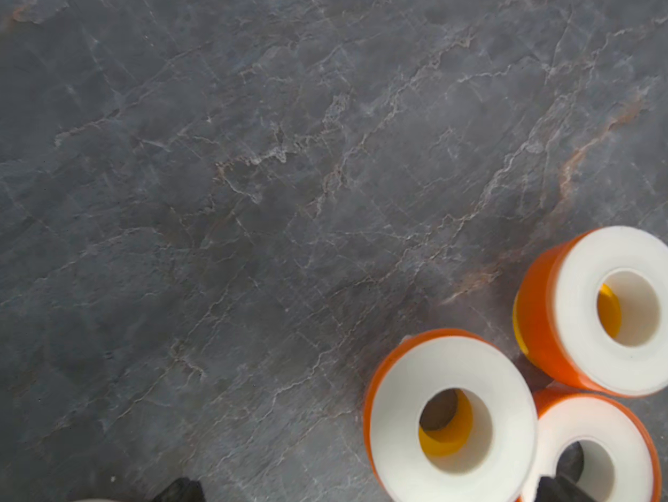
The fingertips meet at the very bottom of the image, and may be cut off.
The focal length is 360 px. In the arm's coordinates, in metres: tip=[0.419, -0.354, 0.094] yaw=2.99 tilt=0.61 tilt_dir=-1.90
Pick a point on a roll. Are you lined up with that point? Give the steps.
Roll: at (452, 473)
Spot straight below the gripper: (347, 419)
Offset right in the image ≈ 0.038 m
Offset up in the image ≈ -0.011 m
Image right, in the arm's axes = (cos(yaw), sin(yaw)) = (cos(2.99), sin(2.99)) = (-0.989, 0.151)
Image up, in the arm's axes = (-sin(yaw), cos(yaw)) = (-0.151, -0.989)
Move = offset right × image right + offset up × image up = 0.038 × (-0.989, 0.151) + (-0.011) × (-0.151, -0.989) = (-0.036, 0.017) m
New position = tip + move = (0.419, -0.354) + (-0.036, 0.017) = (0.383, -0.337) m
Length of the move = √((-0.036)² + 0.017²) = 0.040 m
Lined up (within 0.02 m)? 0.040 ≥ 0.02, so no
